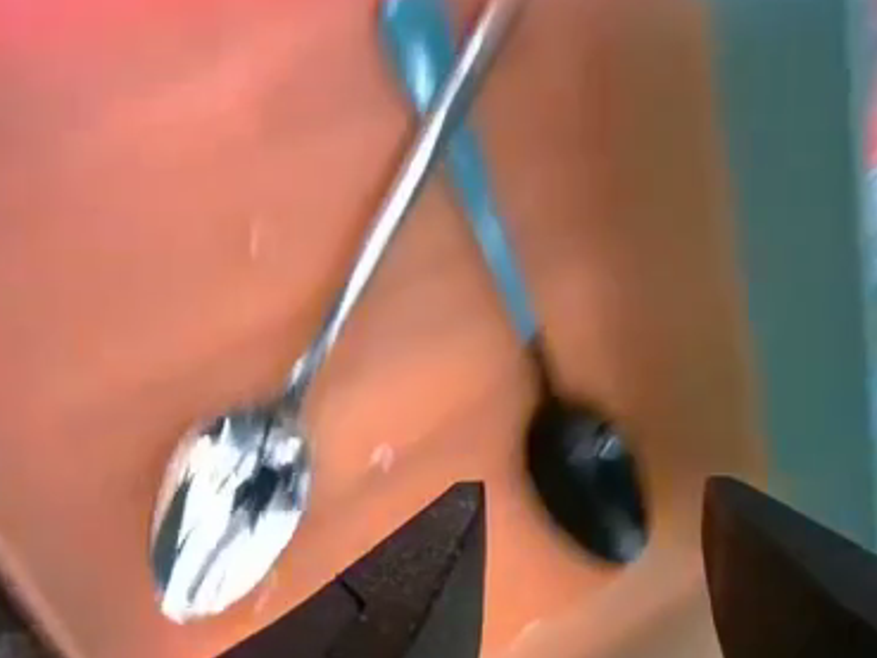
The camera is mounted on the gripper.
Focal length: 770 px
For the steel spoon located at (231, 497) to come late in a sideways sweep across the picture, which side should the sweep start on, right or left?
a) left
b) right
b
Would the part of the orange-brown board located at (84, 127) be in the half of this photo touching the neighbouring image if the neighbour went on the left?
a) yes
b) no
a
Is it untrue that the steel spoon located at (231, 497) is not right of the black spoon located at (581, 464)?
a) no
b) yes
a
Would nudging the black spoon located at (581, 464) rightward in the camera's view give it more room from the blue handle located at (417, 13)?
a) no
b) yes
b
